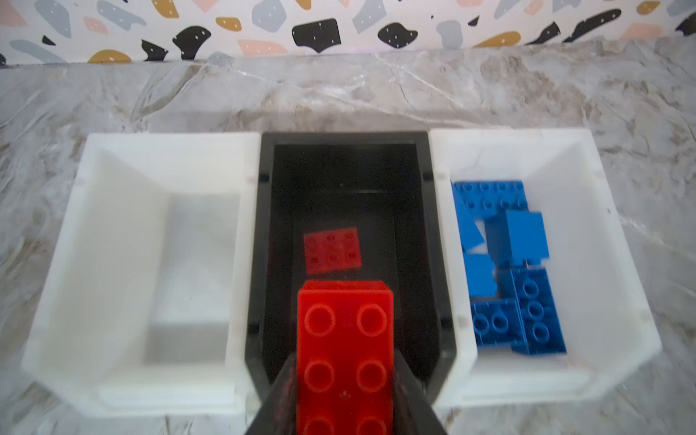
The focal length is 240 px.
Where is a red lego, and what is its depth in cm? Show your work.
Pixel: (344, 310)
Edge pixels: (297, 357), (393, 358)
Size in the image = sqrt((393 - 297)^2 + (358 - 357)^2) = 96 px
Actual size: about 3.0 cm
Depth = focal length * actual size / size in the image = 240 * 3.0 / 96 = 7.5 cm
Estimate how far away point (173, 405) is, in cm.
16.6
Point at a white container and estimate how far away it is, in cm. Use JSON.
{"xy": [607, 323], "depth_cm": 16.0}
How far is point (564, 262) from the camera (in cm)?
18.9
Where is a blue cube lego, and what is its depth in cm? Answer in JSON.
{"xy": [516, 234], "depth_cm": 20.4}
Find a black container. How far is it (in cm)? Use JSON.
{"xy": [339, 180], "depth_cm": 22.4}
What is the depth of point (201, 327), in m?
0.211
